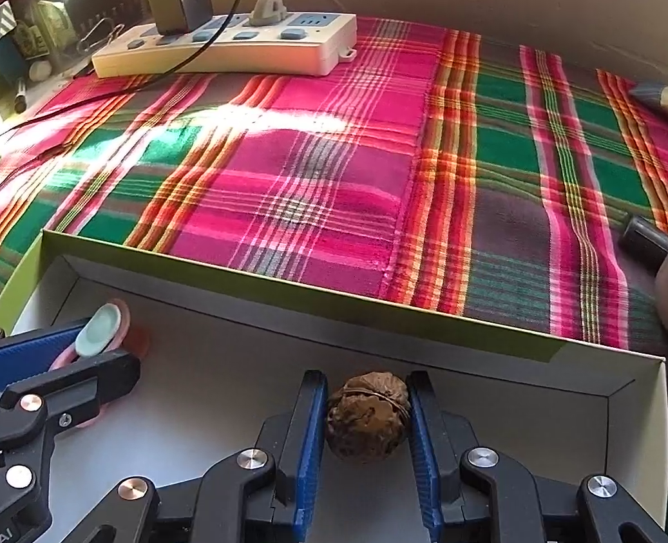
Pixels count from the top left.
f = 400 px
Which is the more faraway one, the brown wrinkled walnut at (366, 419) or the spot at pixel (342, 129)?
The spot at pixel (342, 129).
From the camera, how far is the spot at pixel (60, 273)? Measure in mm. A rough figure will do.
151 mm.
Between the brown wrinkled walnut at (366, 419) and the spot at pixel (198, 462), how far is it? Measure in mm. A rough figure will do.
63 mm.
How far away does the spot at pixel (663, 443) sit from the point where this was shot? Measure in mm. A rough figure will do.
74 mm.
